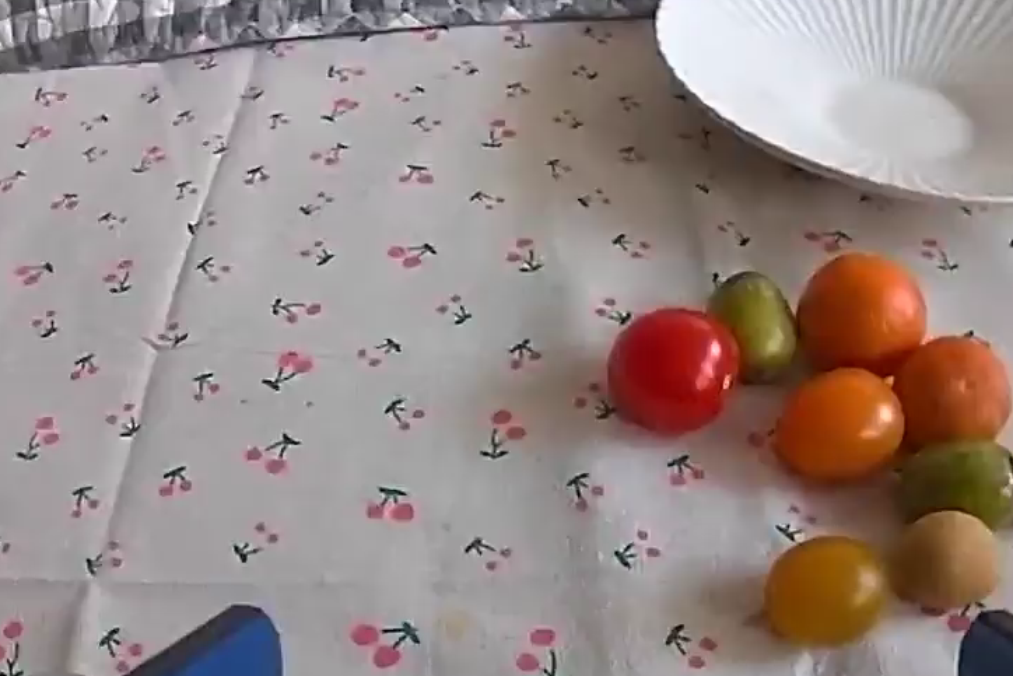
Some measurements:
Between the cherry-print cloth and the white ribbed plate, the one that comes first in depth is the cherry-print cloth.
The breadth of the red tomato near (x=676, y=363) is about 3.6cm.
